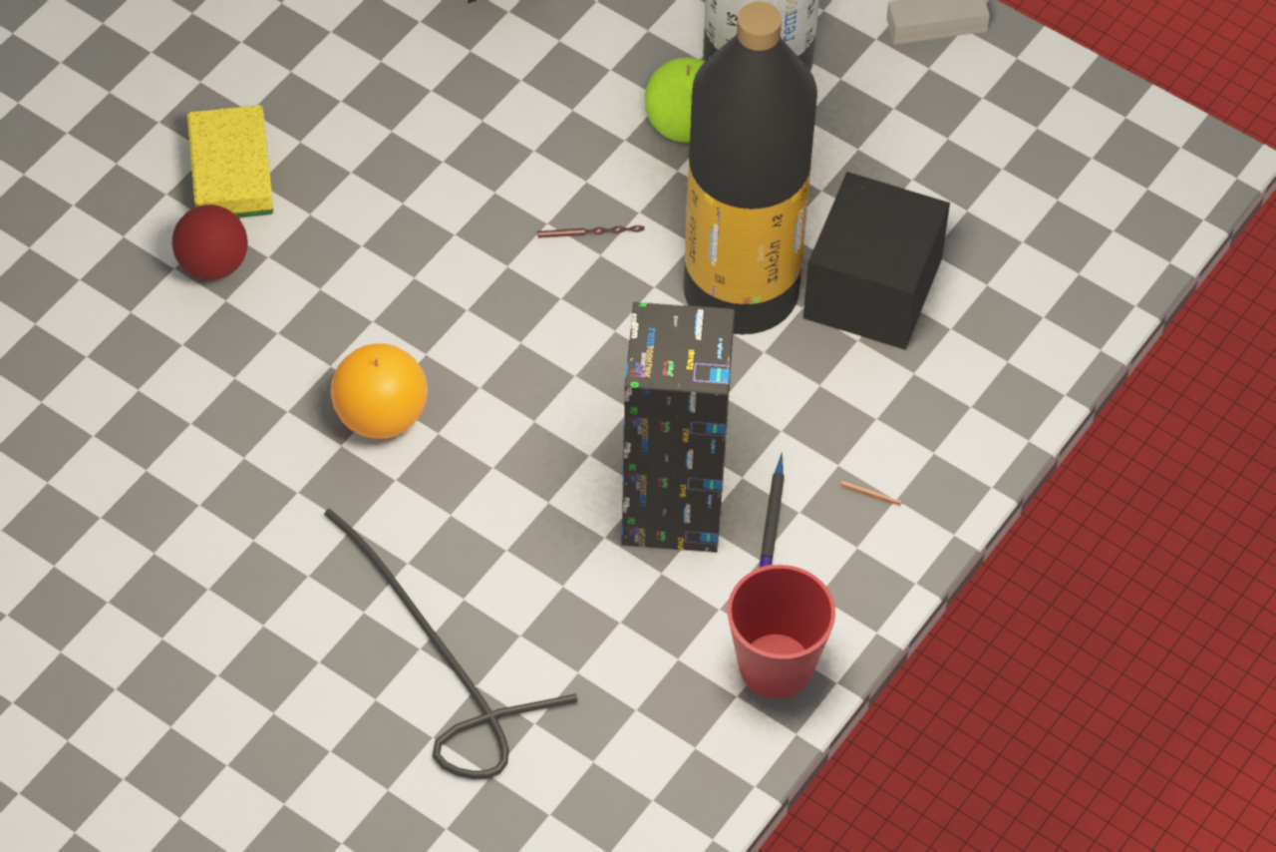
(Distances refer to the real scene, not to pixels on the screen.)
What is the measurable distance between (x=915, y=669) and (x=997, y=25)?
810 millimetres

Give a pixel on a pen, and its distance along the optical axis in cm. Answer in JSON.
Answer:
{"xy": [773, 515], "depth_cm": 244.6}

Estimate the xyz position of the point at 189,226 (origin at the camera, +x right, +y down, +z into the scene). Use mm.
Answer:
(-333, -148, 2526)

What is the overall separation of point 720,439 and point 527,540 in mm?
199

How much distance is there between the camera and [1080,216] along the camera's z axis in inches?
102.76

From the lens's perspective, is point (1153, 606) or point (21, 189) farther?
point (1153, 606)

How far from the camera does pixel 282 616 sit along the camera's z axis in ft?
7.889

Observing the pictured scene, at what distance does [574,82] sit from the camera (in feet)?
8.780

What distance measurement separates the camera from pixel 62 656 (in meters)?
2.384

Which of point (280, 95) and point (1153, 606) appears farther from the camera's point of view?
point (1153, 606)

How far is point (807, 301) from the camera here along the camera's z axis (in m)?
2.533

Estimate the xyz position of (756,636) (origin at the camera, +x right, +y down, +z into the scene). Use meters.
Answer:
(0.083, 0.147, 2.391)

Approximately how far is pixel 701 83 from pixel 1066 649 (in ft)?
3.681

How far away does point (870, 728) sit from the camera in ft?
10.718

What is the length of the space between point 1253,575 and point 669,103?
3.422 feet

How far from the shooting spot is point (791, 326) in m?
2.549

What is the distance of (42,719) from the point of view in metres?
2.356

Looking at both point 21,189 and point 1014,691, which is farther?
point 1014,691
